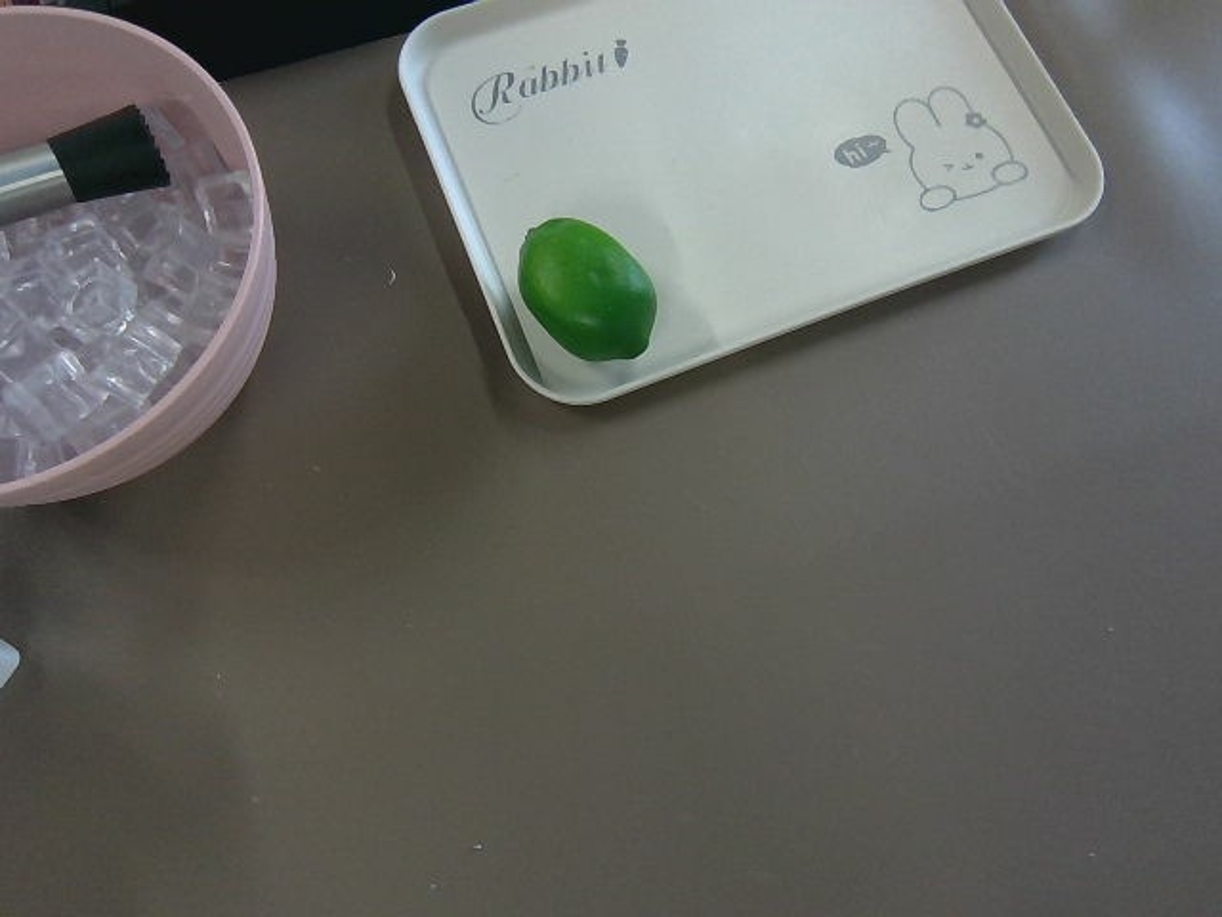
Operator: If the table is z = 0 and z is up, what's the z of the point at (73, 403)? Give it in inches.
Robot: Approximately 2.8 inches.
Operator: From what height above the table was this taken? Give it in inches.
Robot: Approximately 14.9 inches.
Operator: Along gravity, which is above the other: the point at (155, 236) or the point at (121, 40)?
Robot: The point at (121, 40).
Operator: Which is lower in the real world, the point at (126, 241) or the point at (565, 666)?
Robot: The point at (565, 666).
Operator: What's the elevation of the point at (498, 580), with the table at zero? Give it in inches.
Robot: Approximately 0.0 inches.
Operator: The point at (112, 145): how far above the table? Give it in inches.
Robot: Approximately 3.4 inches.
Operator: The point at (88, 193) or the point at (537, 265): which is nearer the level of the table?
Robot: The point at (537, 265).
